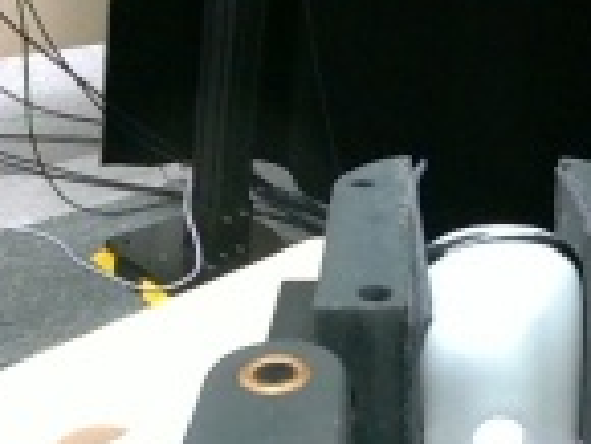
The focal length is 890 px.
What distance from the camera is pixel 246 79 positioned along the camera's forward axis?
1.56m

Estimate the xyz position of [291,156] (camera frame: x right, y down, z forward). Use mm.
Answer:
(-3, -122, 1649)

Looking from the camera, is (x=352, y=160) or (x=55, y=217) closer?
(x=352, y=160)

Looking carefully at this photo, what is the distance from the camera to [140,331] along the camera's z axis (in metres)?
0.54

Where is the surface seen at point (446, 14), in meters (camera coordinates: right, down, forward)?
(0.229, -0.315, 1.306)

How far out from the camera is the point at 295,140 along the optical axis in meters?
1.62

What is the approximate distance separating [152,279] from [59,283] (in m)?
0.17

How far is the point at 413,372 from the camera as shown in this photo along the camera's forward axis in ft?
0.25

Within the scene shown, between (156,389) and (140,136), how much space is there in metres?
1.22

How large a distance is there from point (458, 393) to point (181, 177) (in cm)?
189.3

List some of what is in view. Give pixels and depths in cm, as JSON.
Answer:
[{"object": "handle", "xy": [499, 356], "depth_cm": 7.8}]

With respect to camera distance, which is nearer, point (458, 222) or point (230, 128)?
point (458, 222)

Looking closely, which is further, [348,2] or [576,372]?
[348,2]

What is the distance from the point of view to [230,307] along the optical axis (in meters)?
0.56

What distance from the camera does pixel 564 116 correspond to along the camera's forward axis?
4.005ft

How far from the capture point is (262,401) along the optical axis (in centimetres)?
6.8

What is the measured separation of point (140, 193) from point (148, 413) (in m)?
1.54

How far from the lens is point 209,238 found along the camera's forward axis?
168.5 cm
